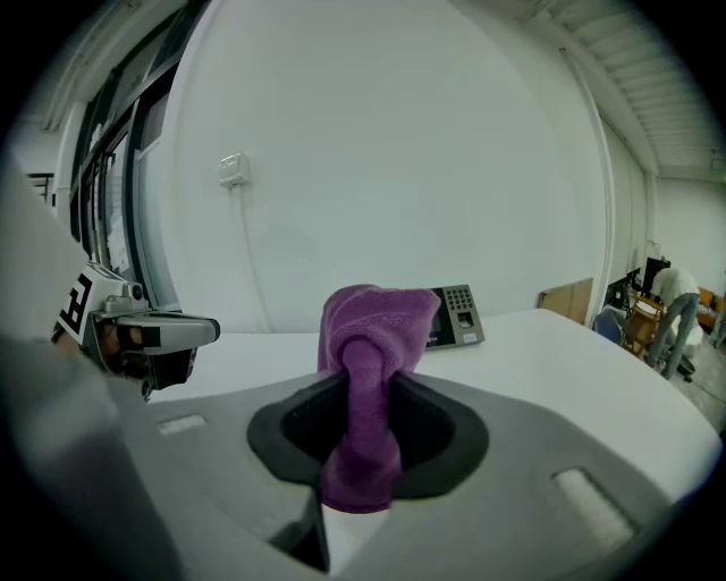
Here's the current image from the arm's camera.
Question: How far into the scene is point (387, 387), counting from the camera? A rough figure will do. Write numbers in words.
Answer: nine centimetres

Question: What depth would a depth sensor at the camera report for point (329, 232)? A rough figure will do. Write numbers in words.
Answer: forty-six centimetres

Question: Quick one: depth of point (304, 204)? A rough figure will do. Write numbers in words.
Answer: forty-three centimetres

